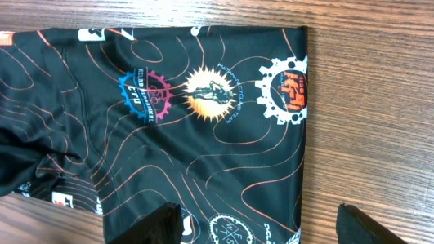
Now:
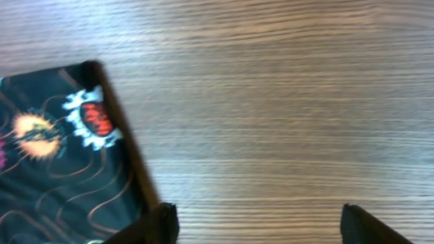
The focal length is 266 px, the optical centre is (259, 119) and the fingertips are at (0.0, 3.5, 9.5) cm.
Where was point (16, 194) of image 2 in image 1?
[167, 149]
